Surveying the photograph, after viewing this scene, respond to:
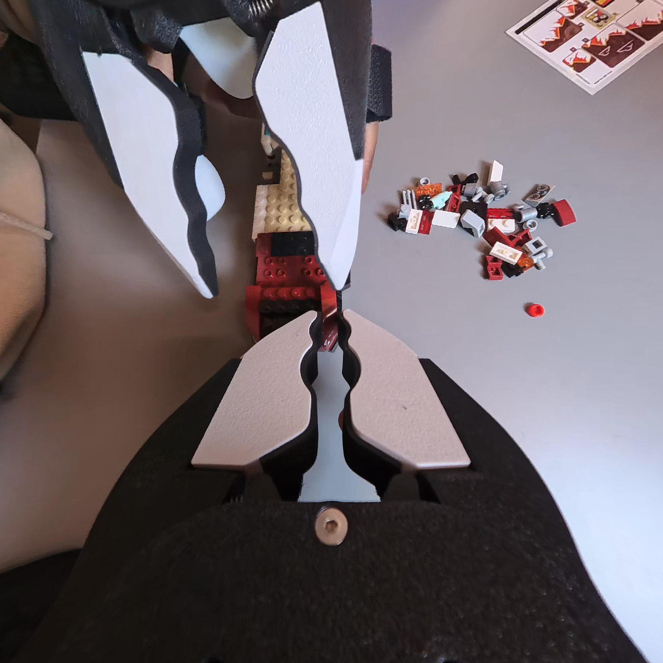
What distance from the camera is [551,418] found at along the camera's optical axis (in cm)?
15.8

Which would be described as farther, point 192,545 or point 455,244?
point 455,244

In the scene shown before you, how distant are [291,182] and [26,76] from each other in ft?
0.882

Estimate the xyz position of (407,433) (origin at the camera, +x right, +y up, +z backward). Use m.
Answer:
(0.019, -0.026, -0.070)

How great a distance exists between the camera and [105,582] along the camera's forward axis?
4.6 cm

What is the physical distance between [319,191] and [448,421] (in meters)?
0.091

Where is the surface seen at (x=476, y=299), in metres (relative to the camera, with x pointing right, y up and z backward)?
(0.092, 0.020, -0.177)

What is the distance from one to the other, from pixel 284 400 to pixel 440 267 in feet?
0.487

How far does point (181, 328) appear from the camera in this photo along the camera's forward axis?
0.642ft

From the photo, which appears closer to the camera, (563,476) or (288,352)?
(288,352)

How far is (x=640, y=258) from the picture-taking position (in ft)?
0.559

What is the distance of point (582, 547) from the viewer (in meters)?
0.145

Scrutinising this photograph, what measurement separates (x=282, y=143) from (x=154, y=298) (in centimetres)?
15.9

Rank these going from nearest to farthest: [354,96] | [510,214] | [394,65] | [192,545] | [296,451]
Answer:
1. [192,545]
2. [296,451]
3. [354,96]
4. [510,214]
5. [394,65]

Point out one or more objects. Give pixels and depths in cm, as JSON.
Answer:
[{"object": "sticker sheet", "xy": [588, 39], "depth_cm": 20.6}, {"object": "grey bench", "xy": [466, 358], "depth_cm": 17.0}]

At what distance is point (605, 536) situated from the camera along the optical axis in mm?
144

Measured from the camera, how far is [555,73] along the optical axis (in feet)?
0.668

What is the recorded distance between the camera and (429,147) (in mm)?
203
